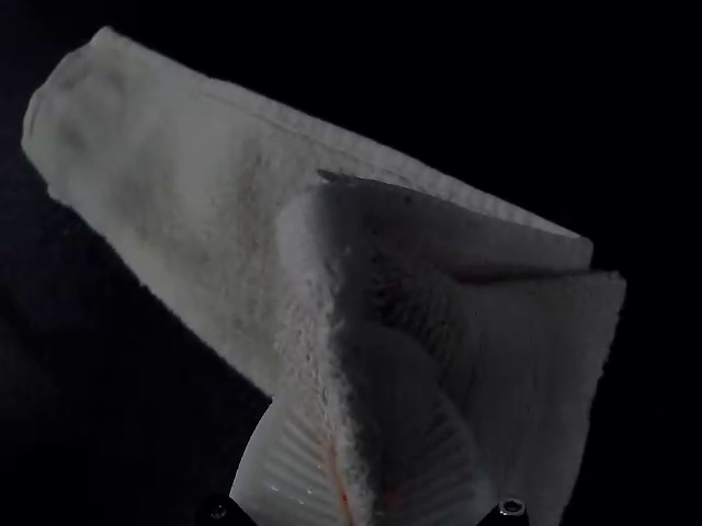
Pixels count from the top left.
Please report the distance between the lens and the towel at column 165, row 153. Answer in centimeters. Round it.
28 cm
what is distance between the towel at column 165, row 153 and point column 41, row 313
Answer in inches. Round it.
5 in
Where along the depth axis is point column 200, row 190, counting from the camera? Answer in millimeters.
260 mm
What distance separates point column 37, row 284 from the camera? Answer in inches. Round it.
13 in
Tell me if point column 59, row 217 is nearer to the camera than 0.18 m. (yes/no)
No
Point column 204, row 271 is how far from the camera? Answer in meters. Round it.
0.25 m
